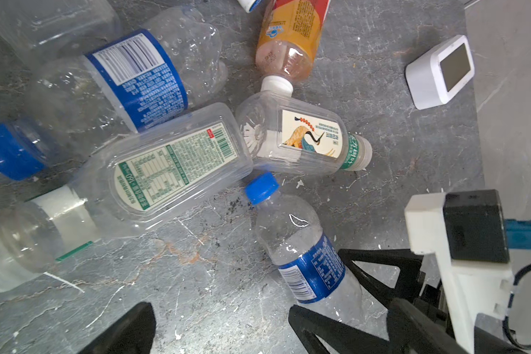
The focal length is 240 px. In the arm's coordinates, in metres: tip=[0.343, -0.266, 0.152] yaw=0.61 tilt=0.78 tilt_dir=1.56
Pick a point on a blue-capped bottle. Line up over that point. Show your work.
Blue-capped bottle: at (98, 96)
Where the gripper would land: (192, 264)
Offset right in the image ≈ -0.070 m
Offset up in the image ≈ 0.105 m
Image right, in the arm's axes = (cos(yaw), sin(yaw)) = (cos(0.61), sin(0.61)) = (0.820, 0.573)
Image up, in the arm's axes = (-sin(yaw), cos(yaw)) = (-0.573, 0.820)
Move = offset right · image right + offset up · image up = -0.070 · (0.820, 0.573) + 0.105 · (-0.573, 0.820) = (-0.118, 0.046) m
New position = tip + move = (0.343, -0.266) + (-0.118, 0.046) = (0.225, -0.220) m
Distance to move = √((-0.118)² + 0.046²) = 0.127 m
Lined up already (within 0.02 m)? 0.127 ≥ 0.02, so no
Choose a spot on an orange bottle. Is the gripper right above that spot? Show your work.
Orange bottle: at (297, 6)
Where the gripper would land: (192, 264)
Offset right in the image ≈ 0.072 m
Offset up in the image ≈ 0.216 m
Image right, in the arm's axes = (cos(yaw), sin(yaw)) = (cos(0.61), sin(0.61)) = (0.820, 0.573)
Image up, in the arm's axes = (-sin(yaw), cos(yaw)) = (-0.573, 0.820)
Move = offset right · image right + offset up · image up = 0.072 · (0.820, 0.573) + 0.216 · (-0.573, 0.820) = (-0.065, 0.218) m
New position = tip + move = (0.343, -0.266) + (-0.065, 0.218) = (0.278, -0.048) m
Distance to move = √((-0.065)² + 0.218²) = 0.227 m
Lined up (within 0.02 m)? 0.227 ≥ 0.02, so no
